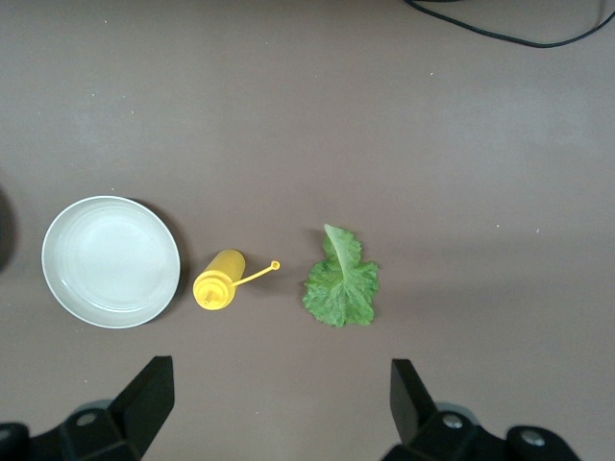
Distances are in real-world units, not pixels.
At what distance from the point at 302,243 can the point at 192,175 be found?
0.19 m

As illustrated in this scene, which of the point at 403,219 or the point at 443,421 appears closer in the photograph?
the point at 443,421

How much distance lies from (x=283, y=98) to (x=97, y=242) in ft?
1.14

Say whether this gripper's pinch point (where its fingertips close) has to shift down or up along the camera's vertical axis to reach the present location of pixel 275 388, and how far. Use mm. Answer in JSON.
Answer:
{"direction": "down", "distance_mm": 194}

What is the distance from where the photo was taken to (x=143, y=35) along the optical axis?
0.51 m

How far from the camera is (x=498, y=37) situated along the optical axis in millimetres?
527

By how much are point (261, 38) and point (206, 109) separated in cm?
12.6

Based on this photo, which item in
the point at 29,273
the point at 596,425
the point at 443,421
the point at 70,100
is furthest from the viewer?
the point at 596,425

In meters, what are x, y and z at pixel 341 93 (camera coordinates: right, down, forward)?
(0.045, -0.198, 0.532)

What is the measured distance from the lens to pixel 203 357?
589 mm

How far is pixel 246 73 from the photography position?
0.52 metres

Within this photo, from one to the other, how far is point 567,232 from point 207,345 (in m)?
0.59

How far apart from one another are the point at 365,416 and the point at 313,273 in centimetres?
26.2

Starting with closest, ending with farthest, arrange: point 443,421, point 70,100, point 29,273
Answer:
point 443,421 < point 70,100 < point 29,273

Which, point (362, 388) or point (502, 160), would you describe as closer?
point (502, 160)

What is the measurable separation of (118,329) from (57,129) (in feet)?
1.02

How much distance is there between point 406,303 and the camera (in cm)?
58.5

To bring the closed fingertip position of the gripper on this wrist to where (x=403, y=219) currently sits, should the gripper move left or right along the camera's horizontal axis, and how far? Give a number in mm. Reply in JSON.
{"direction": "right", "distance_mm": 152}

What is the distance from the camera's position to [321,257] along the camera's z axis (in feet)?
1.87

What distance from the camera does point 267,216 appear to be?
0.56m

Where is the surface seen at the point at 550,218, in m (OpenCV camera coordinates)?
(0.371, -0.021, 0.570)

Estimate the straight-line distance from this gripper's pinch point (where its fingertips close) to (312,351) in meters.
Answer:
0.45

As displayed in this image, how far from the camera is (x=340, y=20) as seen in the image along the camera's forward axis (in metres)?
0.52

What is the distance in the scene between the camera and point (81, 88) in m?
0.52

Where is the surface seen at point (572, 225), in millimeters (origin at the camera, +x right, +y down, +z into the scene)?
(408, -11, 573)

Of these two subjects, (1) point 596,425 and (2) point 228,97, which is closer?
(2) point 228,97

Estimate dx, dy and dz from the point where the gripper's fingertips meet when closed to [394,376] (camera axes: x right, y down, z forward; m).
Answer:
(0.043, -0.005, -0.023)
